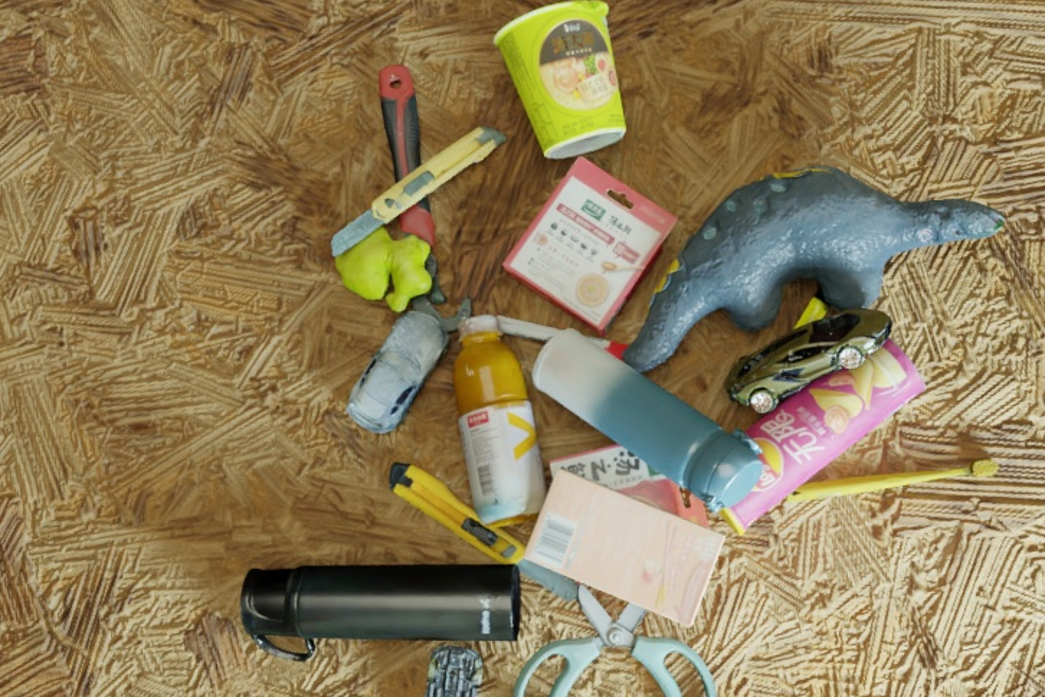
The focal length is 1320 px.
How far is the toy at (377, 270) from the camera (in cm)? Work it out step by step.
Edges: (339, 273), (430, 274)
True size parallel to the image plane ~ 8.6 cm
Apparent size = sqrt((430 - 339)**2 + (274 - 273)**2) = 91 px
Distance from the camera = focal length * true size / apparent size = 1320 * 8.6 / 91 = 124.7 cm
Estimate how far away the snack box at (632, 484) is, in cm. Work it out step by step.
Edges: (549, 462), (708, 519)
True size parallel to the image plane ~ 15.2 cm
Apparent size = sqrt((708 - 549)**2 + (519 - 462)**2) = 169 px
Distance from the camera = focal length * true size / apparent size = 1320 * 15.2 / 169 = 118.7 cm
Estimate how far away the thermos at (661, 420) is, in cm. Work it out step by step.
Edges: (543, 345), (752, 489)
True size parallel to the image plane ~ 22.0 cm
Apparent size = sqrt((752 - 543)**2 + (489 - 345)**2) = 254 px
Distance from the camera = focal length * true size / apparent size = 1320 * 22.0 / 254 = 114.3 cm
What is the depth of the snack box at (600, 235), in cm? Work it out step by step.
Edges: (628, 186), (551, 301)
True size parallel to the image plane ~ 13.0 cm
Apparent size = sqrt((628 - 551)**2 + (301 - 186)**2) = 138 px
Distance from the camera = focal length * true size / apparent size = 1320 * 13.0 / 138 = 124.3 cm
